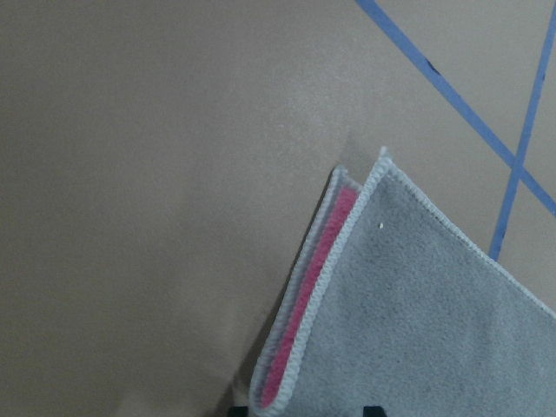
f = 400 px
In camera coordinates, the spot at pixel (162, 153) has a depth of 15.2 centimeters.
From the viewpoint of this photo, the spot at pixel (93, 312) is 13.7 centimeters away.
From the viewpoint of this photo, the spot at pixel (194, 295) is 15.4 centimeters away.
The straight-line distance between the spot at pixel (233, 175) and the spot at pixel (111, 97) is 5.3 centimeters.
The distance between the camera and the spot at pixel (486, 82) comes out to 25.9 centimeters.
The real-world distance between the spot at pixel (162, 153) and the spot at pixel (96, 35) is approximately 4.7 centimeters.
